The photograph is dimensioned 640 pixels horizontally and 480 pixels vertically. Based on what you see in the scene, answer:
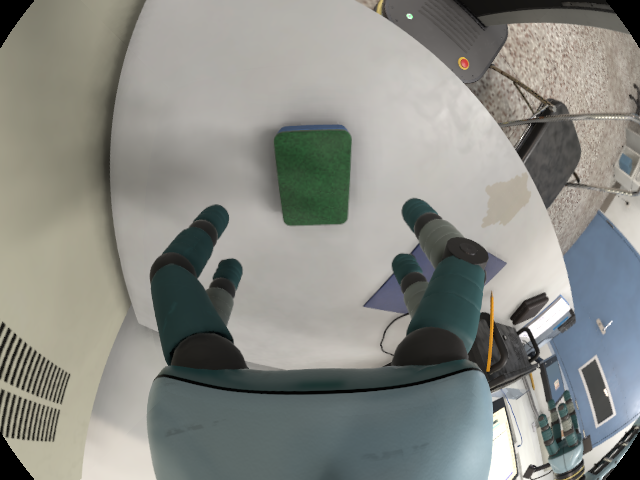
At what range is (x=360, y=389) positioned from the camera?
0.030 metres

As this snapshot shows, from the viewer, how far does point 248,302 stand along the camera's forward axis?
14.32 inches

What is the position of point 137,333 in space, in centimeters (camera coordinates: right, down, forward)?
(-52.0, 26.7, 45.2)

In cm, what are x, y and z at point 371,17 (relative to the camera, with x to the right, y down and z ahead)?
(4.4, -19.2, 12.2)

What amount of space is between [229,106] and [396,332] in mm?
509

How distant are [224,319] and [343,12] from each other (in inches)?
9.57

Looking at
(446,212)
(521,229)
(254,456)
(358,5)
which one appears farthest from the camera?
(521,229)

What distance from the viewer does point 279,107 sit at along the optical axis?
0.178m

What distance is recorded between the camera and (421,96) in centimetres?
16.9

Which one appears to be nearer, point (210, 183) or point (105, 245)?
point (210, 183)

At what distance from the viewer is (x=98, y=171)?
185mm

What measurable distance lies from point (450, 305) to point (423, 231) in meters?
0.049

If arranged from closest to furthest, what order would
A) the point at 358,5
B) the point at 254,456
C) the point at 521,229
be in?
the point at 254,456 < the point at 358,5 < the point at 521,229

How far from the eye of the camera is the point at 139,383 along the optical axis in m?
0.364

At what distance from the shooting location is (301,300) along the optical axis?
0.361 meters

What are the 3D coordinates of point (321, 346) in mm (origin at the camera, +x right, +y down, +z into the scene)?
(4, 249, 485)

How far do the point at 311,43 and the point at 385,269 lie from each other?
0.295 m

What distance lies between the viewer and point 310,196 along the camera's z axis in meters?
0.204

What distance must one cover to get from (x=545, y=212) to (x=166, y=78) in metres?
0.573

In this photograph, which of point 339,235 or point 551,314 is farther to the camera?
point 551,314

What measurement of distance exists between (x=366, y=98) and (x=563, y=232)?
2.678m

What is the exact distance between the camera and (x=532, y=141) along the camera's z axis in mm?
467

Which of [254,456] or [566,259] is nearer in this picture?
[254,456]
